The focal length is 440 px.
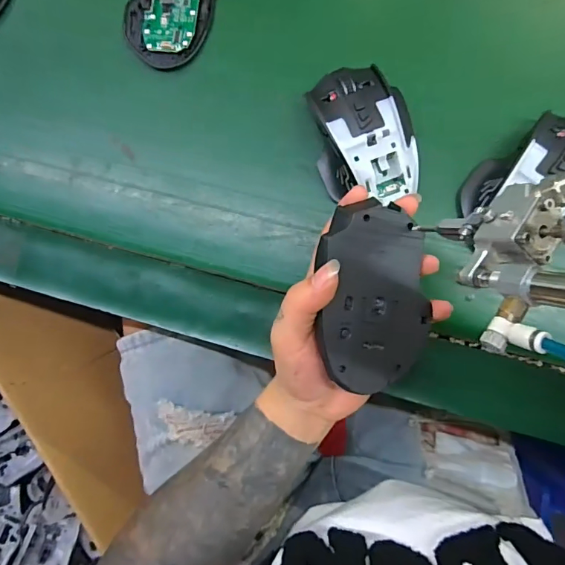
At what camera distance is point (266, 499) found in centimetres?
32.8

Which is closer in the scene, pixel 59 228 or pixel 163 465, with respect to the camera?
pixel 59 228

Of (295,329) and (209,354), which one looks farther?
(209,354)

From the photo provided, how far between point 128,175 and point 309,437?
25.1 centimetres

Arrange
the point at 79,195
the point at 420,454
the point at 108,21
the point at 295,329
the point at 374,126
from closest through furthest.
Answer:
the point at 295,329
the point at 374,126
the point at 79,195
the point at 108,21
the point at 420,454

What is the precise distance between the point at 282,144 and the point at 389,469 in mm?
355

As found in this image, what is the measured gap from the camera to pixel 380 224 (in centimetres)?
26.9

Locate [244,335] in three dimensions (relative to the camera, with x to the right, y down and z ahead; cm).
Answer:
(-3.0, 4.0, 34.1)

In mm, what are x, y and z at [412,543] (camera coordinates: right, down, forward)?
(93, 188, 334)

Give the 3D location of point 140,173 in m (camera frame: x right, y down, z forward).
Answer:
(-0.121, -0.093, 0.360)

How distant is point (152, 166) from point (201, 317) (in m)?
0.135

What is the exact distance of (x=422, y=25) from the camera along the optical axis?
51.9 centimetres

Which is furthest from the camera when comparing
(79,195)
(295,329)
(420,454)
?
(420,454)

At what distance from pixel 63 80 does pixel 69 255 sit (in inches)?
6.32

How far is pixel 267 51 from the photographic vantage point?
0.548 metres

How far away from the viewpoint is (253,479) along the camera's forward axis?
1.049 ft

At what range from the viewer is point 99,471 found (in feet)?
1.694

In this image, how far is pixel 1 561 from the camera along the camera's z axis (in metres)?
0.582

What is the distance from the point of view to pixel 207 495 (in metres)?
0.325

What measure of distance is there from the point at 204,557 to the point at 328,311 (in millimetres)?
207

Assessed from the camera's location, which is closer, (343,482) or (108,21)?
(108,21)

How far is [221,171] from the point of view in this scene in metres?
0.362

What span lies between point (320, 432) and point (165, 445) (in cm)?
17.9
